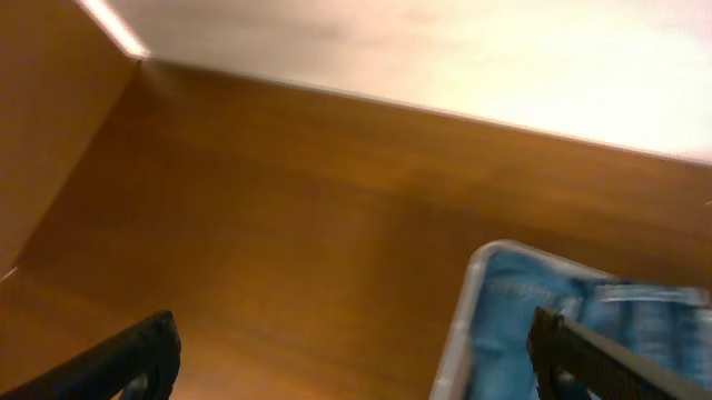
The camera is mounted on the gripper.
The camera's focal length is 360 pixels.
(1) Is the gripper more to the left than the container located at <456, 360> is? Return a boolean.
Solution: True
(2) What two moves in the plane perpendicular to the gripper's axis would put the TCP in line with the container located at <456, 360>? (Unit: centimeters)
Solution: 8.8 right, then 19.3 down
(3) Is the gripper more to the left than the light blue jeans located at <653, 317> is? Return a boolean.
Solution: True
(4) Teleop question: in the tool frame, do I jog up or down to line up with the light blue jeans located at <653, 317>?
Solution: down
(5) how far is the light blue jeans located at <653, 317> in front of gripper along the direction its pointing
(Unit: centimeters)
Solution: 14.4
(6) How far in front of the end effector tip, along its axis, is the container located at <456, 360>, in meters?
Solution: 0.152
